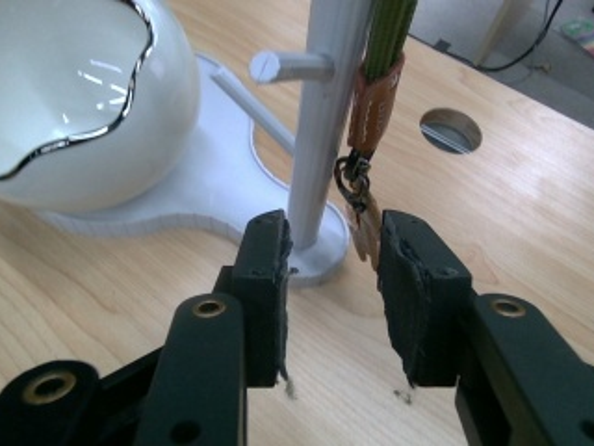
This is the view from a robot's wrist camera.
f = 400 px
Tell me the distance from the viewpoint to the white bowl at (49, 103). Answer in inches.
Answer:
I'd say 10.1 in.
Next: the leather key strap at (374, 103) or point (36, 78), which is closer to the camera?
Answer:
It's the leather key strap at (374, 103).
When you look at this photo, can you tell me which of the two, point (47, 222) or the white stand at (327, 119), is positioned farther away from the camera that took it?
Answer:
Point (47, 222), by depth.
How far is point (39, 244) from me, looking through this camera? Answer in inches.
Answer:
About 9.4 in.
